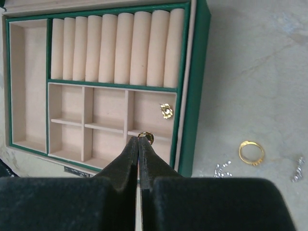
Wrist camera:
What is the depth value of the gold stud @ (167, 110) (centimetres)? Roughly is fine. About 19 centimetres
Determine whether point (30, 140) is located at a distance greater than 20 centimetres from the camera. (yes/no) Yes
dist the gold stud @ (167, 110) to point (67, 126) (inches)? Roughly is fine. About 5 inches
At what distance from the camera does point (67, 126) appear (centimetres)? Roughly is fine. About 23 centimetres
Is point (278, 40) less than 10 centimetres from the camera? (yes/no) No
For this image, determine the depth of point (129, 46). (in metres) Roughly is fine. About 0.19 metres
